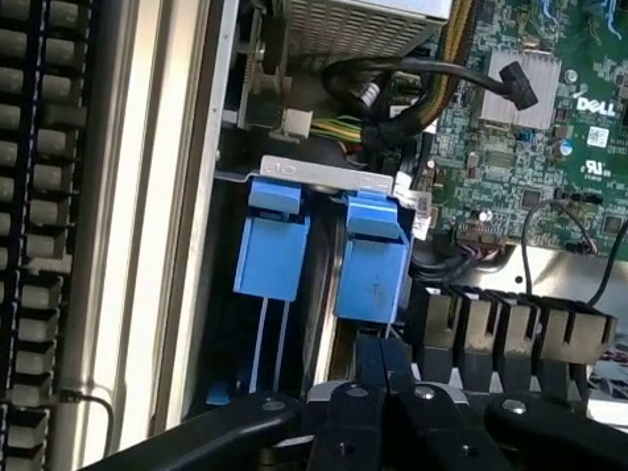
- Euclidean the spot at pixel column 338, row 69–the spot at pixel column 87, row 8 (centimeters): 14.7
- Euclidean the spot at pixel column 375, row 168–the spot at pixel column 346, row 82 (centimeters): 5.1
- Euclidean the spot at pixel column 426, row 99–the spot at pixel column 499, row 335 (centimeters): 12.1
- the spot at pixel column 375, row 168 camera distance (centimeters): 27.0
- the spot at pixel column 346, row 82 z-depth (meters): 0.279
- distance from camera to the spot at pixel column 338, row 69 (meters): 0.236
